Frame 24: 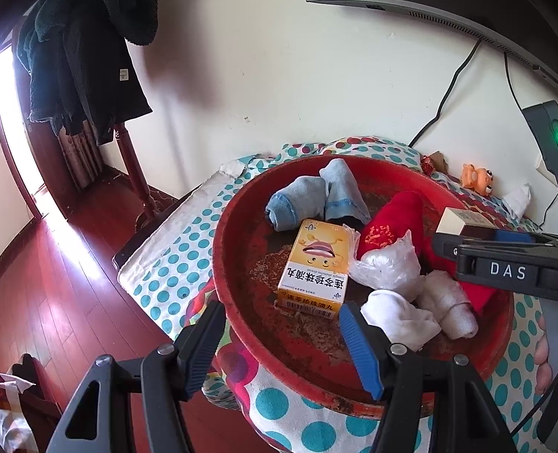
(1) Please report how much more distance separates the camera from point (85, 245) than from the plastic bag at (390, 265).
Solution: about 38 inches
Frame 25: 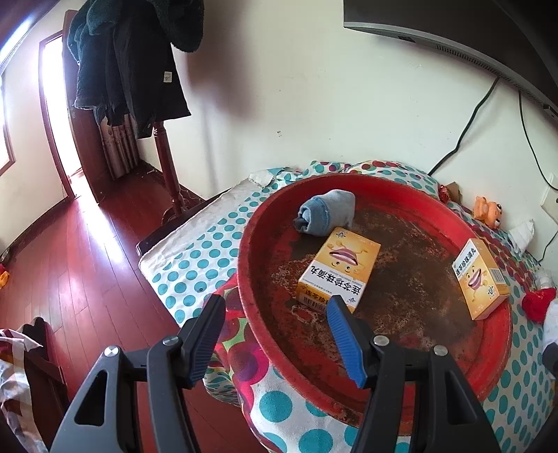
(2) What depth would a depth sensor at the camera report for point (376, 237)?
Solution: about 10 inches
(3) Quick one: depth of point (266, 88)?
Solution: about 21 inches
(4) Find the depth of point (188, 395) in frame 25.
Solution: about 23 inches
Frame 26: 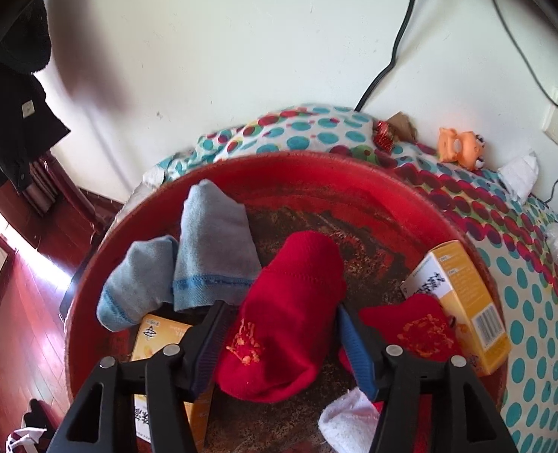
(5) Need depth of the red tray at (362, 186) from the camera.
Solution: about 8 inches
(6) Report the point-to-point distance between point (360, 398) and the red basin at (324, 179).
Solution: about 7 inches
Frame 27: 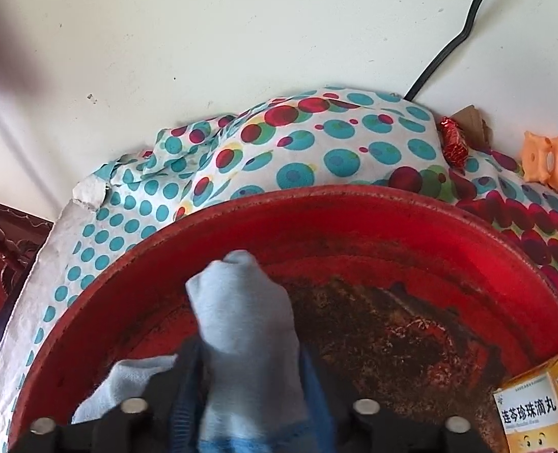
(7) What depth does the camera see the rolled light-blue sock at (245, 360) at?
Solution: about 4 inches
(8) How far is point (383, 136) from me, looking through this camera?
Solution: about 9 inches
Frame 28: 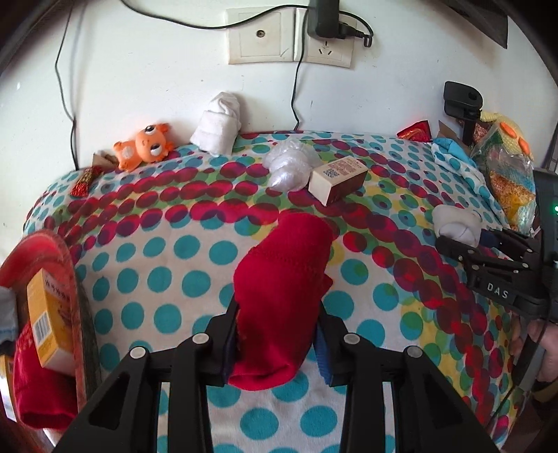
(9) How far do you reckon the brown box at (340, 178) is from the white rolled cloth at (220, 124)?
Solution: about 6 inches
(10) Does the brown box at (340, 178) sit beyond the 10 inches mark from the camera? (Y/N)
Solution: N
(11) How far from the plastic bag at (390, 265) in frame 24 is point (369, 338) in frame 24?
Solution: about 3 inches
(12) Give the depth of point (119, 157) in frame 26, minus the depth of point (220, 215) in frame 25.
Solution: 6 inches
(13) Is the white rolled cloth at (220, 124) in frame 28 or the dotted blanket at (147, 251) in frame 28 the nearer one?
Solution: the dotted blanket
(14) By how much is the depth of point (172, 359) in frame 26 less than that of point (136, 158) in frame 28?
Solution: 7 inches
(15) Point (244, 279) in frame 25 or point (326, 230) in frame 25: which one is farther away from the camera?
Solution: point (326, 230) in frame 25
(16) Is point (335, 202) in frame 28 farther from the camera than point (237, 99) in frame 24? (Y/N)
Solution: N
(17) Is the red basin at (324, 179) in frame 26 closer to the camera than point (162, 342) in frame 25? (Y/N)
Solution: N
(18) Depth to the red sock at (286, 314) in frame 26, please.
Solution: about 4 inches
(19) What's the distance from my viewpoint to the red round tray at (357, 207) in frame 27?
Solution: about 7 inches
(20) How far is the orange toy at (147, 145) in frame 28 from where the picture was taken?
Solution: about 9 inches
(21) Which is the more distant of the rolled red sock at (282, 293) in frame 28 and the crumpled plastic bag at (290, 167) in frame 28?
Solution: the crumpled plastic bag
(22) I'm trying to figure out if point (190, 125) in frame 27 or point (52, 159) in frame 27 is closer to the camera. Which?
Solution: point (190, 125) in frame 27
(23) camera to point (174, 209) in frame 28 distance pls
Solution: about 8 inches
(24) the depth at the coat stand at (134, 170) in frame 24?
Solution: about 31 inches
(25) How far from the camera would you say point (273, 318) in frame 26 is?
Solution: about 4 inches
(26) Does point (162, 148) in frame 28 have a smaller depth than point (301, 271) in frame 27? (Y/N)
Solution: N
